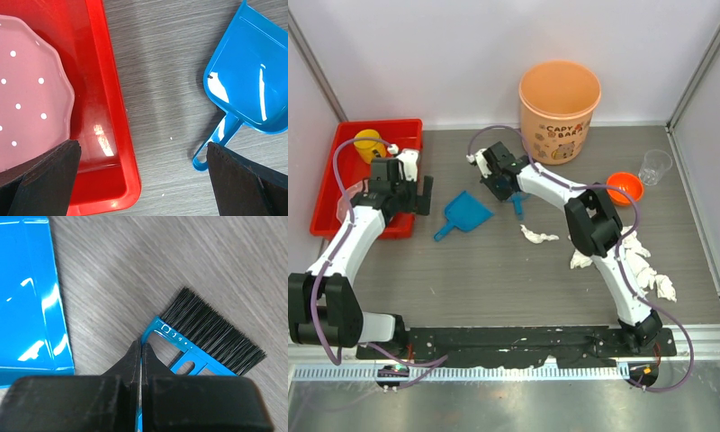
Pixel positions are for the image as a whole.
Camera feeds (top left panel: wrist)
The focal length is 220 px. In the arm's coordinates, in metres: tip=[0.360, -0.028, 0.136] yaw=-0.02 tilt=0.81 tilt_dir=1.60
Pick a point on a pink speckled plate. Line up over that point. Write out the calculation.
Pink speckled plate: at (6, 94)
Going straight down, the gripper lands at: (149, 126)
Gap right in the image ≈ -0.167 m
Gap up in the image ≈ 0.038 m
Image right, in the arm's axes = (cos(yaw), sin(yaw)) = (cos(-0.02), sin(-0.02)) = (1.000, -0.020)
Image up, in the arm's axes = (-sin(yaw), cos(yaw)) = (0.020, 1.000)
Move = gap right * image right + gap up * image up = -0.167 * (1.000, -0.020) + 0.038 * (0.020, 1.000) = (-0.166, 0.041) m
Goal = tip + move = (0.360, -0.028) + (-0.166, 0.041) = (0.194, 0.013) m
Distance to move = sqrt((-0.166)^2 + 0.041^2) = 0.171 m
Lined up before moving (within 0.02 m)? 0.171 >= 0.02, so no
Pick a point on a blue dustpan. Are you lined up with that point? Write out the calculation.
Blue dustpan: at (264, 88)
Going straight down, the gripper lands at: (149, 126)
Gap right in the image ≈ 0.134 m
Gap up in the image ≈ 0.044 m
Image right, in the arm's axes = (cos(yaw), sin(yaw)) = (cos(-0.02), sin(-0.02)) = (1.000, -0.020)
Image up, in the arm's axes = (-sin(yaw), cos(yaw)) = (0.020, 1.000)
Move = gap right * image right + gap up * image up = 0.134 * (1.000, -0.020) + 0.044 * (0.020, 1.000) = (0.135, 0.041) m
Goal = tip + move = (0.360, -0.028) + (0.135, 0.041) = (0.495, 0.013) m
Distance to move = sqrt(0.135^2 + 0.041^2) = 0.141 m
Lined up (within 0.02 m)? 0.141 >= 0.02, so no
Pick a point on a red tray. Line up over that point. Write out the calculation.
Red tray: at (114, 94)
Going straight down, the gripper lands at: (149, 126)
Gap right in the image ≈ -0.026 m
Gap up in the image ≈ 0.034 m
Image right, in the arm's axes = (cos(yaw), sin(yaw)) = (cos(-0.02), sin(-0.02)) = (1.000, -0.020)
Image up, in the arm's axes = (-sin(yaw), cos(yaw)) = (0.020, 1.000)
Move = gap right * image right + gap up * image up = -0.026 * (1.000, -0.020) + 0.034 * (0.020, 1.000) = (-0.025, 0.035) m
Goal = tip + move = (0.360, -0.028) + (-0.025, 0.035) = (0.335, 0.007) m
Distance to move = sqrt((-0.025)^2 + 0.035^2) = 0.043 m
Lined up before moving (within 0.02 m)? 0.043 >= 0.02, so no
